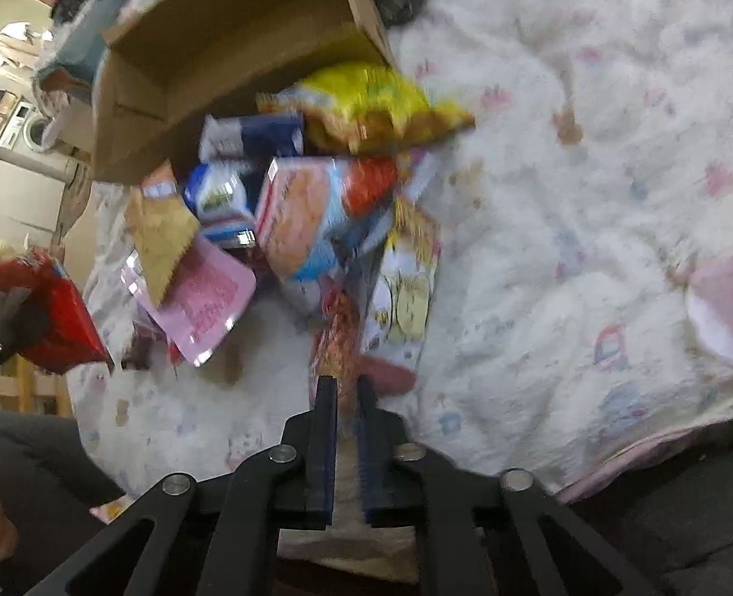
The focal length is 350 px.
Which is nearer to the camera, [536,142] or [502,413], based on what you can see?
[502,413]

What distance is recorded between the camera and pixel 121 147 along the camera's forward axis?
268mm

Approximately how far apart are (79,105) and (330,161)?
3.117ft

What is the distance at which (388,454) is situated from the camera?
8.1 cm

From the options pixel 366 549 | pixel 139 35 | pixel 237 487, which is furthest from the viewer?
pixel 139 35

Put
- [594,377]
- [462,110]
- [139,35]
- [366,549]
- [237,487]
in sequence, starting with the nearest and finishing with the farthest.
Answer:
[237,487] → [594,377] → [366,549] → [462,110] → [139,35]

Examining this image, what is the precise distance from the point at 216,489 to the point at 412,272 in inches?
5.05

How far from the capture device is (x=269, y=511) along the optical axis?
5.9 centimetres

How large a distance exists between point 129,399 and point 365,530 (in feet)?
0.83

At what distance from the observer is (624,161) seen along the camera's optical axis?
0.488 feet

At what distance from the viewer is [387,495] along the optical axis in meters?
0.07

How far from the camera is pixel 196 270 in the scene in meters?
0.18

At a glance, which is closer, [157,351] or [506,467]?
[506,467]

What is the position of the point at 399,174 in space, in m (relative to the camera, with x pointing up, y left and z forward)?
(0.063, -0.018, 0.170)

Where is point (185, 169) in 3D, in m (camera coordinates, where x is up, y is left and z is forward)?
(0.126, 0.174, 0.287)

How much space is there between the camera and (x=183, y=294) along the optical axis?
17.6 cm

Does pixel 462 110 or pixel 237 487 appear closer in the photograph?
pixel 237 487

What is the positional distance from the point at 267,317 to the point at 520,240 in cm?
15.9

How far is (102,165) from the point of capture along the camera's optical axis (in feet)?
0.81

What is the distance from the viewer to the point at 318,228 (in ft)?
0.52

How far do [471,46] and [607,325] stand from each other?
0.22 meters

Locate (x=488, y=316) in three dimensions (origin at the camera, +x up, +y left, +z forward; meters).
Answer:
(-0.009, -0.056, 0.153)

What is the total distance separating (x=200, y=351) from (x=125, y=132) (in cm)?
28.7
